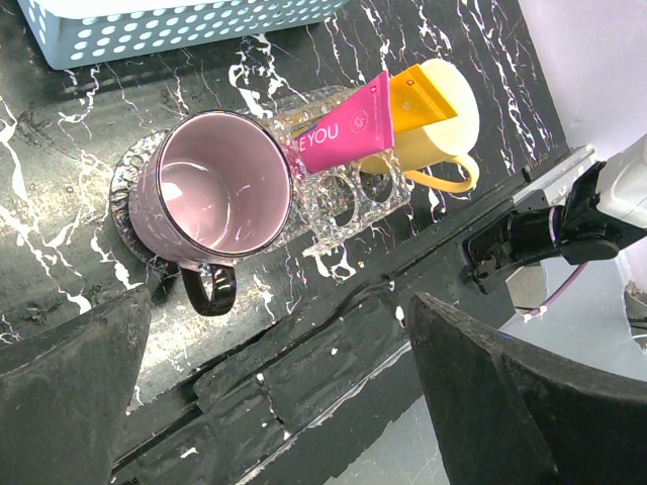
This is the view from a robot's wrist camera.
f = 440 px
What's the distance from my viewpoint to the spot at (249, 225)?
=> Maybe 12.1in.
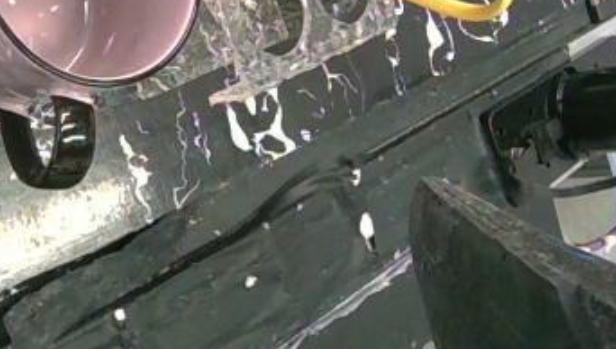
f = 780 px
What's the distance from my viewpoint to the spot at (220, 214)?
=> Maybe 15.9in.
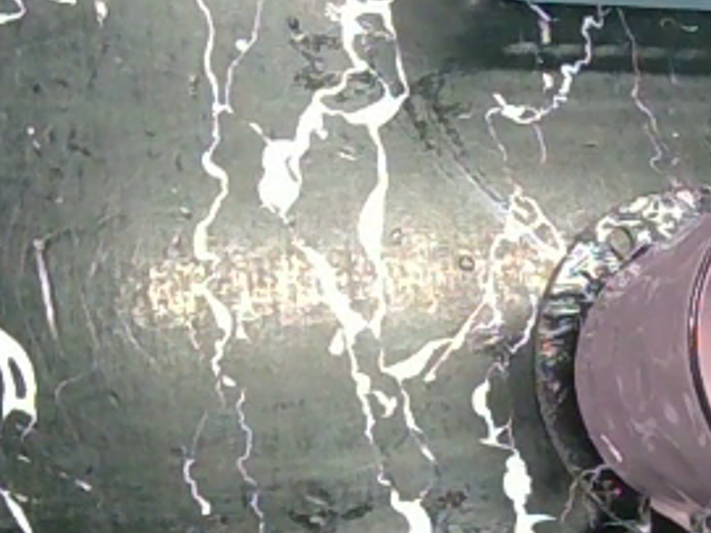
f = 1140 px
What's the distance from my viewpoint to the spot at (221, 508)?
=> Maybe 12.5in.
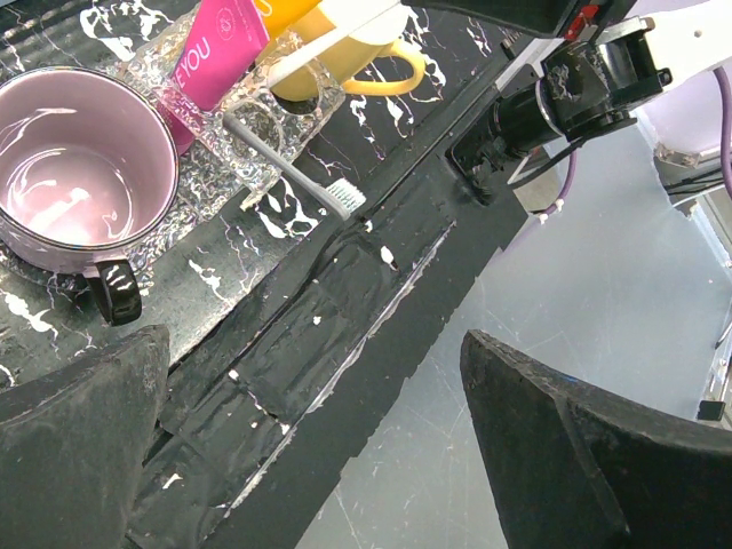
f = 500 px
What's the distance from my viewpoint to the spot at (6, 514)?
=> Maybe 2.7in.
